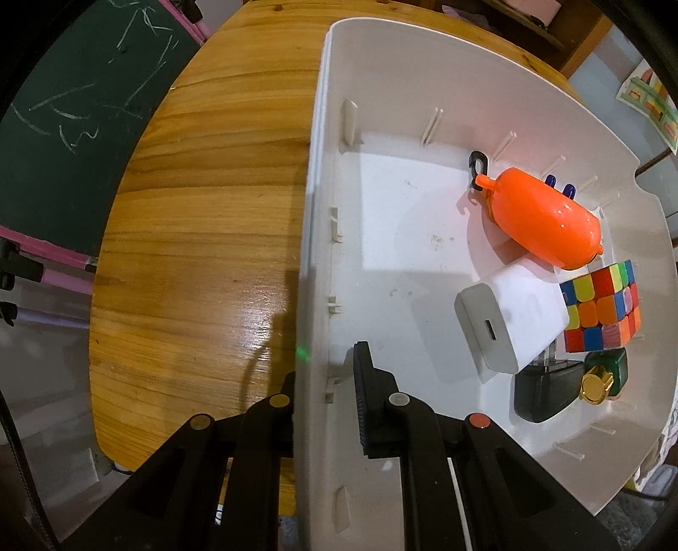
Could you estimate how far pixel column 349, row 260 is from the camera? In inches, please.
~5.4 in
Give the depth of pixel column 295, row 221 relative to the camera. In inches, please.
~5.6 in
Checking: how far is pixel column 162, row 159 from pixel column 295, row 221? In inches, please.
~4.8 in
